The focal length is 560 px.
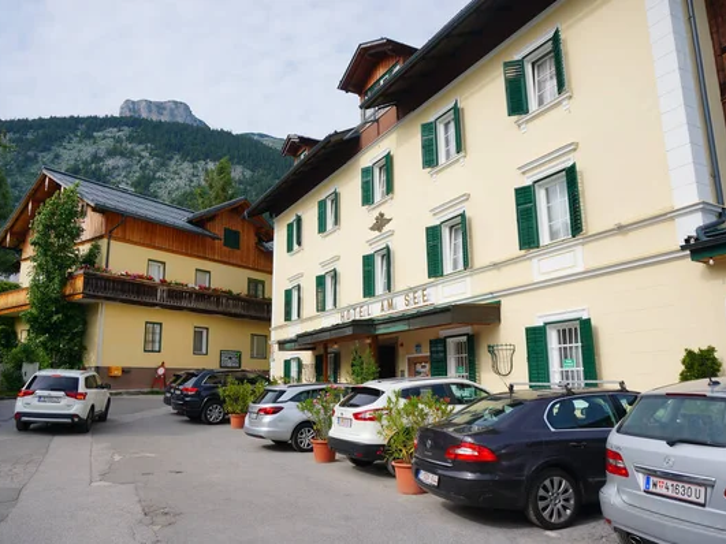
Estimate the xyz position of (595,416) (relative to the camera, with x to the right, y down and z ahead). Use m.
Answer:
(2.90, 1.80, 7.00)

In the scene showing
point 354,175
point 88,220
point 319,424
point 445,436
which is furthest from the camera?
point 88,220

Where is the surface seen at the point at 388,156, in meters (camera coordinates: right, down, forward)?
(0.86, -3.82, 18.46)

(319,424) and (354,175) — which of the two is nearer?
(319,424)

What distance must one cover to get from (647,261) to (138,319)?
25.7 meters

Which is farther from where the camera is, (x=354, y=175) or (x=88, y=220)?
(x=88, y=220)

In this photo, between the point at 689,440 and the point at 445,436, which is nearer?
the point at 689,440

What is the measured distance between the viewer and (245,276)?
3635 cm

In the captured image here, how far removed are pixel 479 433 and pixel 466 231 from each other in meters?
8.86

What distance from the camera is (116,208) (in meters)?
28.5

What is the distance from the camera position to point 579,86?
39.3 feet

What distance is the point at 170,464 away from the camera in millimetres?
10842

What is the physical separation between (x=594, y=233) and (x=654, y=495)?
7.57m

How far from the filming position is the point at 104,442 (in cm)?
1374

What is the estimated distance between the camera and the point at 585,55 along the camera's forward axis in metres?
11.8

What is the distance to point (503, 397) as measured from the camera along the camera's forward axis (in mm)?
7502

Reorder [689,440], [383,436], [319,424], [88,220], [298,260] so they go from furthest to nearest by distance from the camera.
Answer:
[88,220]
[298,260]
[319,424]
[383,436]
[689,440]

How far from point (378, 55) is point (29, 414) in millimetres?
15872

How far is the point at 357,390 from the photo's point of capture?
10.3 m

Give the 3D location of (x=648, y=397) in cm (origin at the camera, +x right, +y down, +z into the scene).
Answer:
(271, 118, 532)

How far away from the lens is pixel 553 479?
6450mm

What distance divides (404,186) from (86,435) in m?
11.6

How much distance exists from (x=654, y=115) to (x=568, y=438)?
22.6 ft
